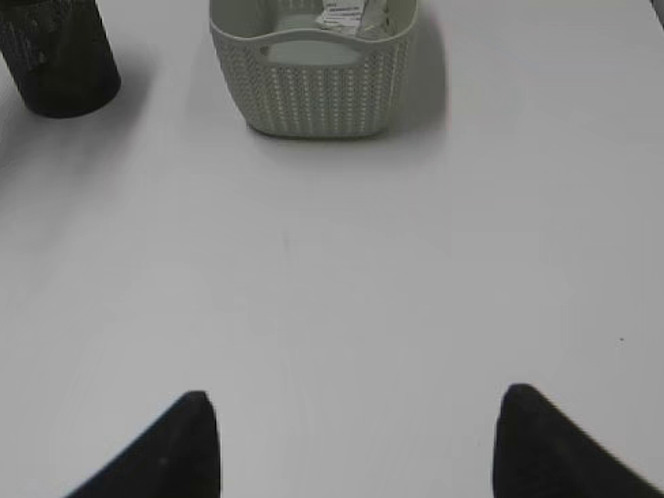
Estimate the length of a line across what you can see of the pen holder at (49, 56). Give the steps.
Real size ≈ 7.5 cm
Edges: (7, 65), (105, 33)
Size in pixels = sqrt((105 - 7)^2 + (65 - 33)^2) = 103 px
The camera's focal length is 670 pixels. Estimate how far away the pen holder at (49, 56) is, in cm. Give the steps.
Depth = focal length * real size / size in pixels = 670 * 7.5 / 103 = 48.8 cm
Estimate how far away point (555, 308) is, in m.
0.411
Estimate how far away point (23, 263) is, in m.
0.436
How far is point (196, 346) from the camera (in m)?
0.396
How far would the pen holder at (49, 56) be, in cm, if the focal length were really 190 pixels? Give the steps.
Depth = focal length * real size / size in pixels = 190 * 7.5 / 103 = 13.8 cm
